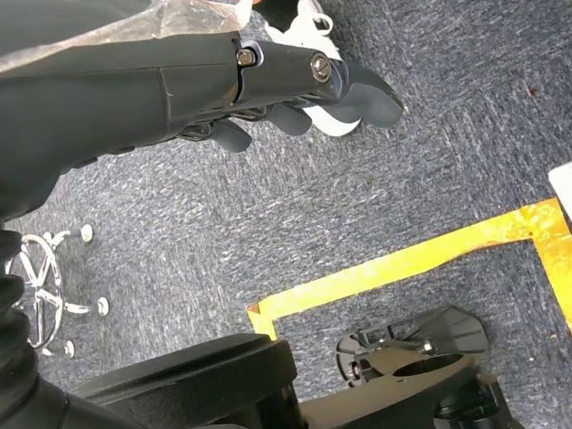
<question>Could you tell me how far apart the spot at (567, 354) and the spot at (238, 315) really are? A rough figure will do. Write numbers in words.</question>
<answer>Forty-nine centimetres.</answer>
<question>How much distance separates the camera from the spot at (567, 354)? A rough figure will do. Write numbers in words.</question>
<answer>Forty-nine centimetres.</answer>
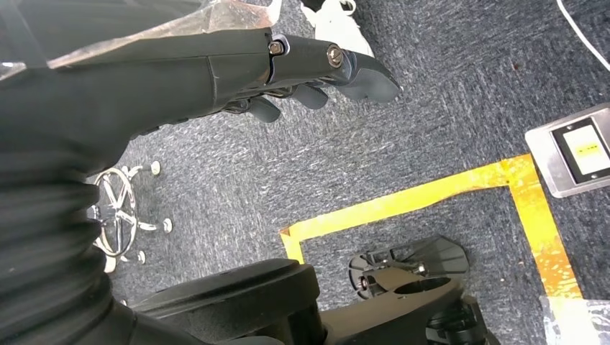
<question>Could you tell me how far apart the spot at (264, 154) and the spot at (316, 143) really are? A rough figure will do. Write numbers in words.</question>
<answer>Fourteen centimetres.</answer>
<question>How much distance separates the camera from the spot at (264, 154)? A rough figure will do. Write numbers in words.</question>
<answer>Seventy-three centimetres.</answer>
